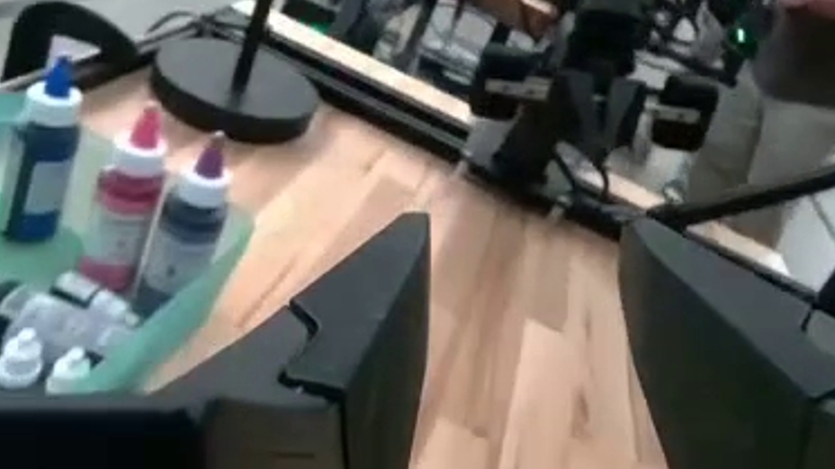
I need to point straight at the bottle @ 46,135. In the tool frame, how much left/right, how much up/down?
left by 0.254 meters, then down by 0.089 meters
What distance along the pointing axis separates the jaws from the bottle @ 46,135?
0.287 meters
